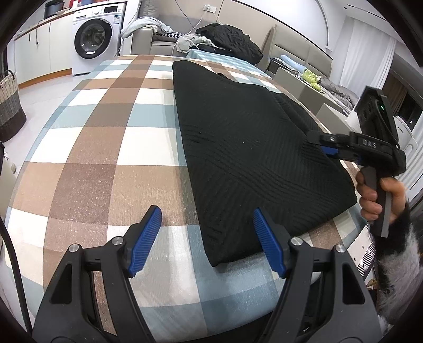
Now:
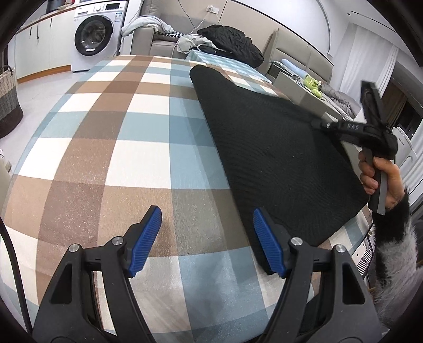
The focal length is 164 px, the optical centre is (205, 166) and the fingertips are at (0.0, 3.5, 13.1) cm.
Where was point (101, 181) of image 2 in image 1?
[113, 161]
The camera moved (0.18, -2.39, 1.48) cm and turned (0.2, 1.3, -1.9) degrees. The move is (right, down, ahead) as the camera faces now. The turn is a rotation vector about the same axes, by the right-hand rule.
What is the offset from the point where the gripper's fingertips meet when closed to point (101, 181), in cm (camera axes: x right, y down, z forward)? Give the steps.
In image 1: (113, 161)
Lens distortion: too large to triangulate
Depth ≈ 14.2 cm
Right of the camera ≈ -10.6 cm
Down from the camera ≈ 1.5 cm
From the fingertips = (right, down, depth) - fingertips = (-10.6, 1.5, 14.2) - (0.0, 3.5, 13.1) = (-10.6, -2.0, 1.1) cm
Is that point where the fingertips would close? no
